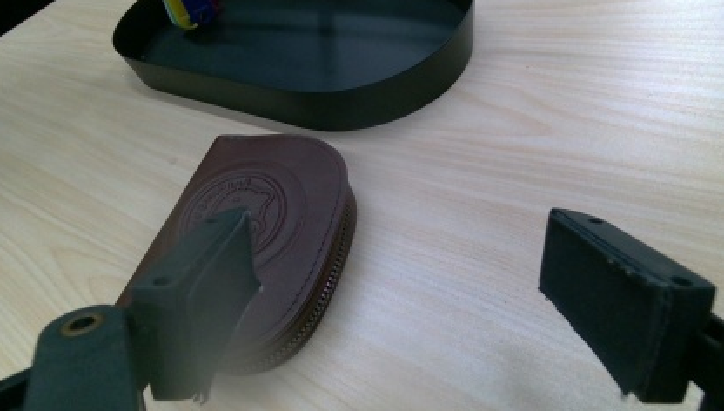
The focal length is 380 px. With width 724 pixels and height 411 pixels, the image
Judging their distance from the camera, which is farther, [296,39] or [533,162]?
[296,39]

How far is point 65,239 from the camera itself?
0.732ft

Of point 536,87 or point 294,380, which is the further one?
point 536,87

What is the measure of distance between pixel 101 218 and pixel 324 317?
160 mm

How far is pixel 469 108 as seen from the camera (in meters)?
0.212

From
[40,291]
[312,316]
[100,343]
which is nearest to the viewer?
[100,343]

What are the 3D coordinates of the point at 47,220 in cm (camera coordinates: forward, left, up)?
(23.7, 19.8, -0.9)

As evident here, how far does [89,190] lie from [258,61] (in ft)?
0.476

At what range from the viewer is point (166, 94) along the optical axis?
0.949 feet

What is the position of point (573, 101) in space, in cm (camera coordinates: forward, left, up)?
(19.9, -11.2, 5.5)

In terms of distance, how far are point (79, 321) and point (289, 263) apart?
9.0cm

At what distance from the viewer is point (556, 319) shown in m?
0.142

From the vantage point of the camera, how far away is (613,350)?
75 mm

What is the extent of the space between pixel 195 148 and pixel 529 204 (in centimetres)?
20.1

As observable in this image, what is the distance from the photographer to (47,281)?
20.7 centimetres

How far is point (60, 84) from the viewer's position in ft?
1.117

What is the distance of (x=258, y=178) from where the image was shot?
178 millimetres

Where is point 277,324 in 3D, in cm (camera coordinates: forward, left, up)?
(13.6, 3.0, -4.3)

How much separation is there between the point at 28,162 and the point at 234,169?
208 millimetres

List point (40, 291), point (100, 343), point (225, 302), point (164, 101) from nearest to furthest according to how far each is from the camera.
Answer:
point (100, 343) < point (225, 302) < point (40, 291) < point (164, 101)

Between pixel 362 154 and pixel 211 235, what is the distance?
136 mm

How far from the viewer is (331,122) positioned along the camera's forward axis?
0.218m

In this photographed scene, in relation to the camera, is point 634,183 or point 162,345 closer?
point 162,345
